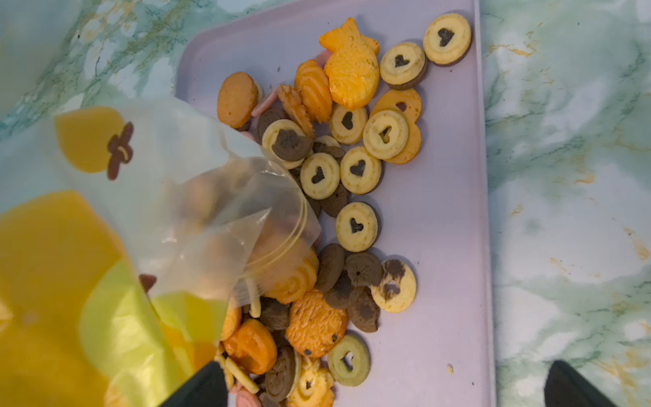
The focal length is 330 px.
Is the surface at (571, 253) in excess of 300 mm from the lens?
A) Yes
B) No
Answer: B) No
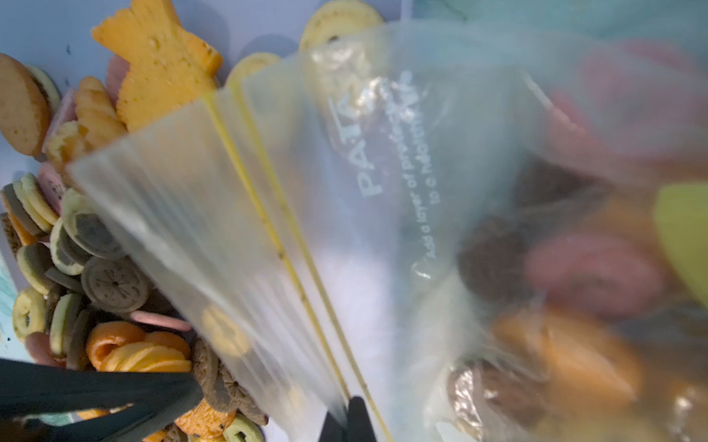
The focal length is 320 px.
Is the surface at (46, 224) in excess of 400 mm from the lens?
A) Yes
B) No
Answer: B) No
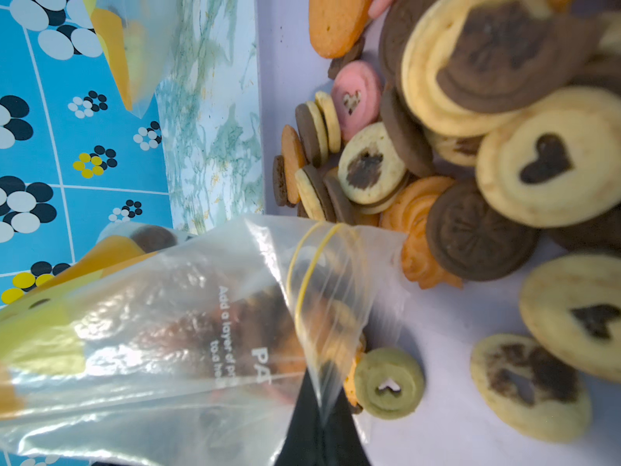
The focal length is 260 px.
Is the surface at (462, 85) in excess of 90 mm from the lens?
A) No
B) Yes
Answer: A) No
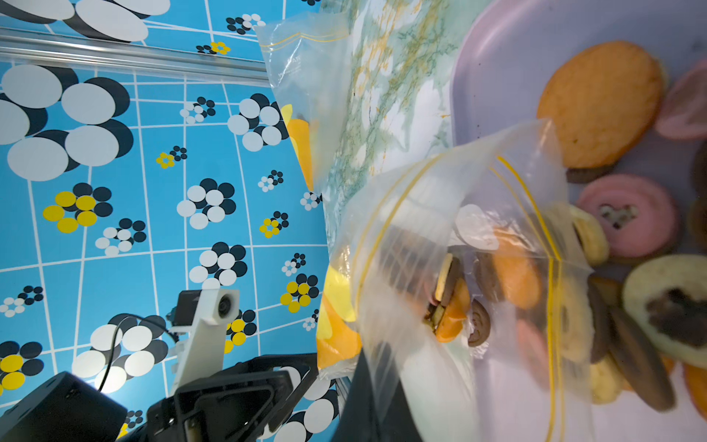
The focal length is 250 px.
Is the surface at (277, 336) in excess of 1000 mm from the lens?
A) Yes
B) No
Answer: B) No
